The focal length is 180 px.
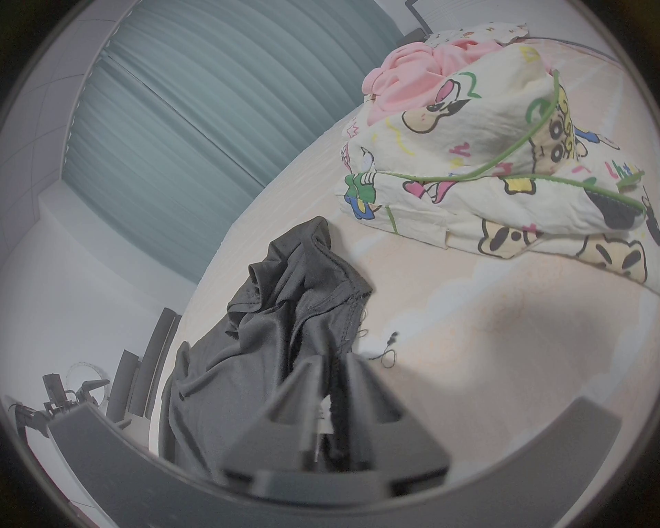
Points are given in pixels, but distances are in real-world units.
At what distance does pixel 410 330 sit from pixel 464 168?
8.7 cm

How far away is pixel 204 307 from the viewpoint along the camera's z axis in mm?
415

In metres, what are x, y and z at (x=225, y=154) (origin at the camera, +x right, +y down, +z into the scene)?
(-0.830, -0.878, 1.163)

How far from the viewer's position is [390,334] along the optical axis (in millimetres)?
88

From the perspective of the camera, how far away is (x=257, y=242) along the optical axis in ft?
1.192

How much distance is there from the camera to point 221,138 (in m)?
1.073

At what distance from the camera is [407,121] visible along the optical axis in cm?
8.3

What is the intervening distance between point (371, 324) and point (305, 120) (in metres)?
1.509

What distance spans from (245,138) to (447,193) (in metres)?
1.564

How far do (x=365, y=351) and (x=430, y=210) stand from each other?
0.275 ft

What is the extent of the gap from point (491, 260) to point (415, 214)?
4.7 centimetres

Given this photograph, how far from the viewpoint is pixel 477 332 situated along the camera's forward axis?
0.061 m

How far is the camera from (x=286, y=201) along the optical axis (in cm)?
39.8

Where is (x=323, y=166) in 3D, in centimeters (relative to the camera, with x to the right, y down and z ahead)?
(-1.4, -21.9, 36.9)

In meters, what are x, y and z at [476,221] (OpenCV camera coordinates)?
(0.070, -0.020, 0.069)

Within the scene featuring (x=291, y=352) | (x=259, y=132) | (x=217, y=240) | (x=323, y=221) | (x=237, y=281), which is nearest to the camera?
(x=291, y=352)

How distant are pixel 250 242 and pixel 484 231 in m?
0.444

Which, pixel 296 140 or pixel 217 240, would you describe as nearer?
pixel 296 140

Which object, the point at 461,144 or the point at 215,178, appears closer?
the point at 461,144

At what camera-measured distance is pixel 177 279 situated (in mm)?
1826

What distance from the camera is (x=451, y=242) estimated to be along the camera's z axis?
86mm

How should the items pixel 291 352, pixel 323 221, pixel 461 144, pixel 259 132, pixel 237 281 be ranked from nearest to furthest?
pixel 461 144
pixel 291 352
pixel 323 221
pixel 237 281
pixel 259 132

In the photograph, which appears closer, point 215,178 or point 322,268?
point 322,268
